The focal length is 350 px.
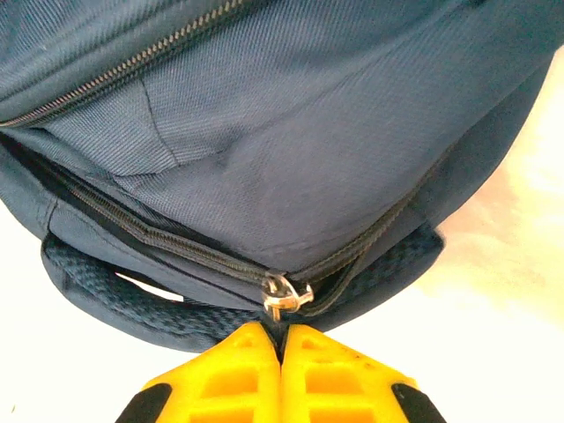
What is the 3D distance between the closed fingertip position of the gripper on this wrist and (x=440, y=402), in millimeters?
95

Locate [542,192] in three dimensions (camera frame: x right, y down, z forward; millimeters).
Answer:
(105, -9, 138)

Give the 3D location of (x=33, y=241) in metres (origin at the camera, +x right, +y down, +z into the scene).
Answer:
(-0.177, 0.019, 0.244)

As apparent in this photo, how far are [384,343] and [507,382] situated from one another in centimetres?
4.8

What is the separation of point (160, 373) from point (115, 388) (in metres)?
0.04

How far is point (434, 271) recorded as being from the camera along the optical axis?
15.0 cm

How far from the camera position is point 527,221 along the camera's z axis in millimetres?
139

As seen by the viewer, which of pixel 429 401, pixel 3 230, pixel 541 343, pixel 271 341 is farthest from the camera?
pixel 3 230

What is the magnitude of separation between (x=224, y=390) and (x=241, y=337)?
1.4cm

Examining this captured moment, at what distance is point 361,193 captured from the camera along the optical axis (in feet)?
0.25

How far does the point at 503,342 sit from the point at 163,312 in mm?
133

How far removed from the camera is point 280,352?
0.255 ft

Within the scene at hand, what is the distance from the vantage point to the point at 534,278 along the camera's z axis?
13.7 centimetres

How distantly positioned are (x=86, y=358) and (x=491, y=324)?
0.23 meters

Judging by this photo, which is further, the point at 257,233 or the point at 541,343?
the point at 541,343

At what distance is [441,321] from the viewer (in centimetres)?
14.7

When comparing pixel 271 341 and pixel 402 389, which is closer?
pixel 402 389

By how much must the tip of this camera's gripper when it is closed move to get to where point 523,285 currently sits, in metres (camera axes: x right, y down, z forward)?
(0.096, -0.007, 0.045)

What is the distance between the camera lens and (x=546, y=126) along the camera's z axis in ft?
0.46

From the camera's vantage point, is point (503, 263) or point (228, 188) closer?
point (228, 188)

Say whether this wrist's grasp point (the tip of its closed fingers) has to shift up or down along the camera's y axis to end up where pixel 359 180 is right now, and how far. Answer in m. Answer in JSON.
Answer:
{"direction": "up", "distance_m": 0.043}

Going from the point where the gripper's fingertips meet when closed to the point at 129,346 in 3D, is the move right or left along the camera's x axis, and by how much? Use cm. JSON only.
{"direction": "left", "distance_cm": 9.1}

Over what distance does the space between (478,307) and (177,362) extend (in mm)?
154

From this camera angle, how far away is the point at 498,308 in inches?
5.52

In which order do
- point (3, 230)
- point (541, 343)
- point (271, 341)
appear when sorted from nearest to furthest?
point (271, 341), point (541, 343), point (3, 230)

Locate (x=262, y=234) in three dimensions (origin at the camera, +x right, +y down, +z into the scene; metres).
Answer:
(-0.005, 0.005, 0.084)

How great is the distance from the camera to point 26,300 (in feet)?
0.80
